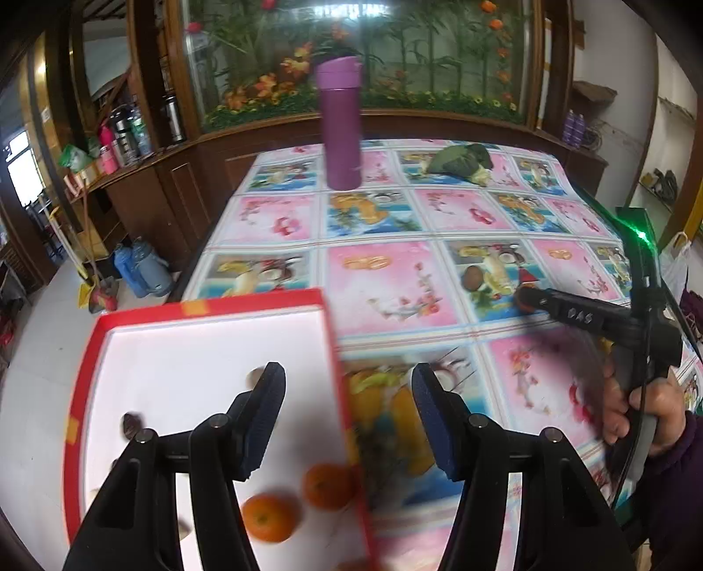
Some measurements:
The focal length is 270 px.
distance from camera to pixel x=188, y=387 (mm) = 194
distance from camera to the red tray at x=211, y=308 (mm) = 232
distance from camera to pixel x=548, y=176 (mm) = 482
distance from camera to pixel x=202, y=135 (mm) = 1056
distance from camera to pixel x=335, y=92 (mm) = 304
distance from camera to pixel x=562, y=312 (mm) = 159
